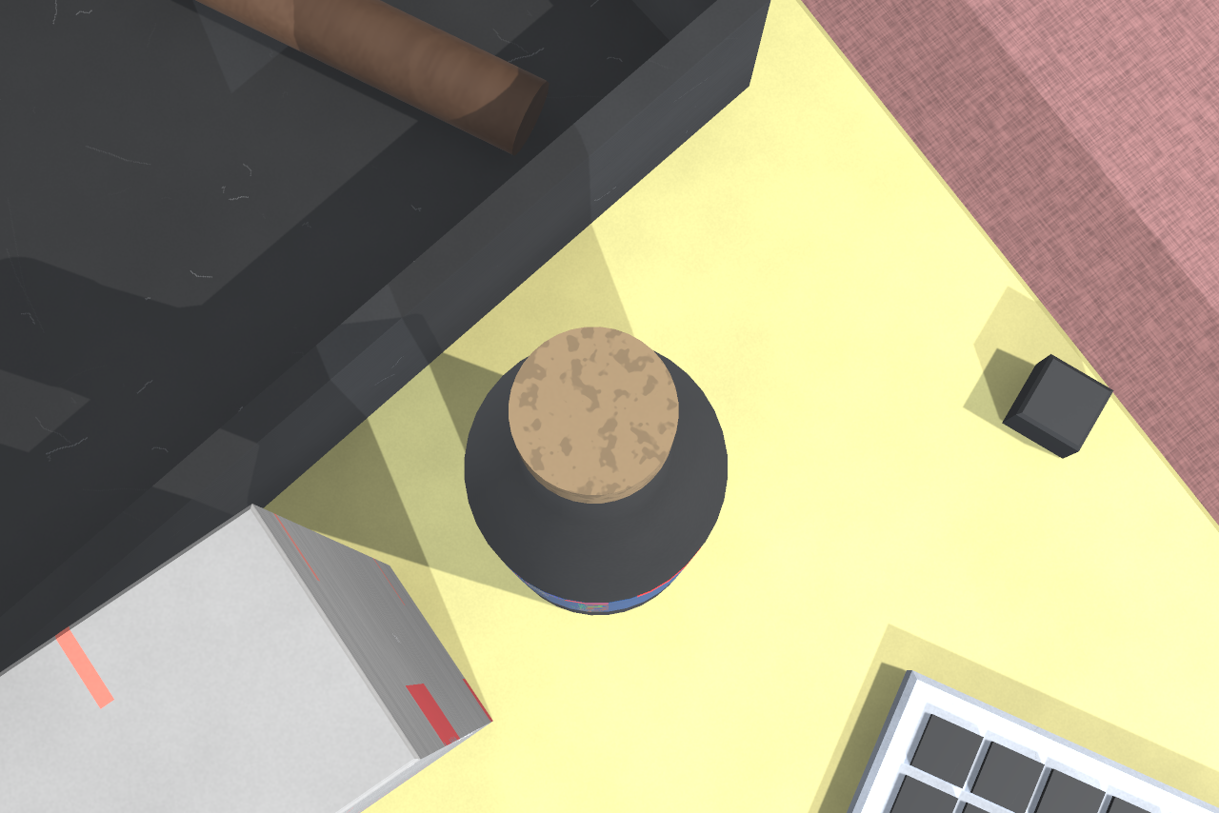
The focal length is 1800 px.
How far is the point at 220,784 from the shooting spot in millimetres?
323

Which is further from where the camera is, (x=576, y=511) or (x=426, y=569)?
(x=426, y=569)

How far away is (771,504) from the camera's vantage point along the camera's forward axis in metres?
0.546

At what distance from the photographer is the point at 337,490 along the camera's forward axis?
546mm

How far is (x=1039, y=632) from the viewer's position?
1.773ft

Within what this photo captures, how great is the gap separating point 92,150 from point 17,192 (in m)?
0.026

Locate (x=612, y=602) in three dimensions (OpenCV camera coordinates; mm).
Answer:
(1, 46, 427)

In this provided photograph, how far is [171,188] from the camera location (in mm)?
556

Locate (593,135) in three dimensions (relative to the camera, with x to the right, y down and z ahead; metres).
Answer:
(-0.004, -0.073, 0.484)

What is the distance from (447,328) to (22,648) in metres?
0.149

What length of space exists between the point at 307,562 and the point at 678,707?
0.210 metres

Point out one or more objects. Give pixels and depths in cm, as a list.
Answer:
- cube (1057, 406): 52.9 cm

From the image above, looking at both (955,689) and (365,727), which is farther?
(955,689)

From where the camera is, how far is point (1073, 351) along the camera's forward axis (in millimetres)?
553

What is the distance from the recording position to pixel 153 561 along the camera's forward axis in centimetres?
49.6

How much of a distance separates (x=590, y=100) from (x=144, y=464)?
177 mm

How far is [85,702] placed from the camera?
0.325m
